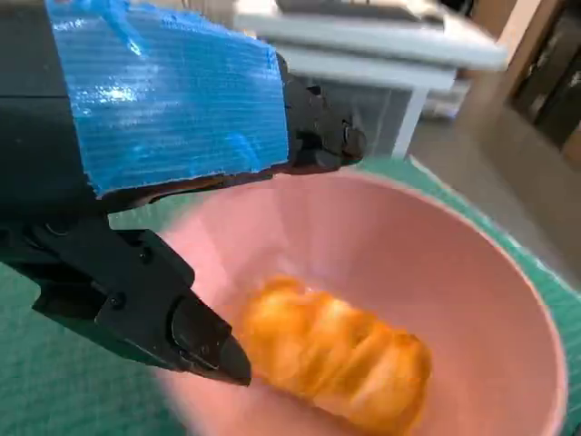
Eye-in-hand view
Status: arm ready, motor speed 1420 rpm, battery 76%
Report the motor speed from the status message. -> 1420 rpm
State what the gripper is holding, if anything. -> Nothing clearly held; its jaws look open.
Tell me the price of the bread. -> Can't tell from the photo.
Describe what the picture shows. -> A black robot gripper with blue tape on it reaches over a pink bowl holding a golden-brown, bread-like item, on a green textured surface.
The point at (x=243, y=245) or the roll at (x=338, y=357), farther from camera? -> point at (x=243, y=245)
